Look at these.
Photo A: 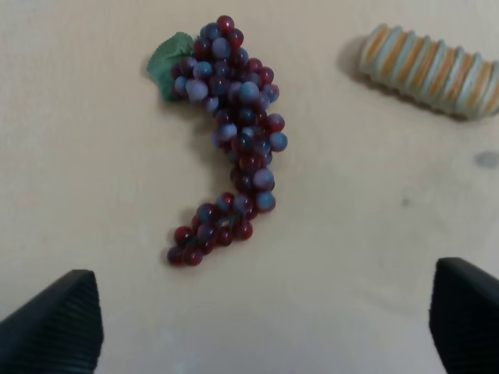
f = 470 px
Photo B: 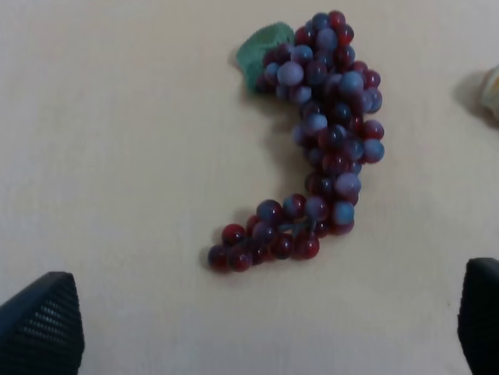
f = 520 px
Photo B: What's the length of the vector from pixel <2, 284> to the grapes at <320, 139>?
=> about 251 mm
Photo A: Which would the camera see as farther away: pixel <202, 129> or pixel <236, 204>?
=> pixel <202, 129>
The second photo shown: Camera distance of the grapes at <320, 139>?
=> about 379 mm
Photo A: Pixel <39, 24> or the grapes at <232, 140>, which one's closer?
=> the grapes at <232, 140>
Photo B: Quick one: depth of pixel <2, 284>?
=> about 376 mm
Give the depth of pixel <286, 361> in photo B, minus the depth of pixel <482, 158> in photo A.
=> -112 mm
